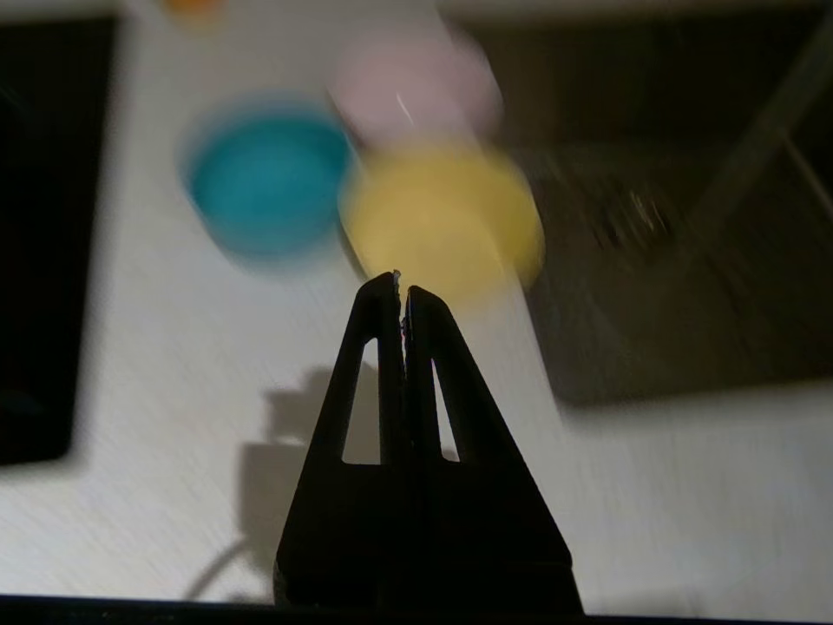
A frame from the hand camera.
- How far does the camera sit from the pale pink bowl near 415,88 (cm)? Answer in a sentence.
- The camera sees the pale pink bowl near 415,88 at a depth of 48.2 cm.
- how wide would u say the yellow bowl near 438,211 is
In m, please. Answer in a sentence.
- To fit around the yellow bowl near 438,211, the fingers should spread 0.125 m.
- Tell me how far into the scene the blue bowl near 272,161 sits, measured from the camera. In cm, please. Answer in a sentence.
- Seen from the camera, the blue bowl near 272,161 lies at a depth of 43.9 cm.
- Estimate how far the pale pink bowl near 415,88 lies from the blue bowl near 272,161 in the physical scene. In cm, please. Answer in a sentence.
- The Euclidean distance from the blue bowl near 272,161 to the pale pink bowl near 415,88 measures 14.4 cm.
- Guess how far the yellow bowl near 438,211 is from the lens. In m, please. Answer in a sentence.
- Along the camera's viewing axis, the yellow bowl near 438,211 is 0.420 m out.
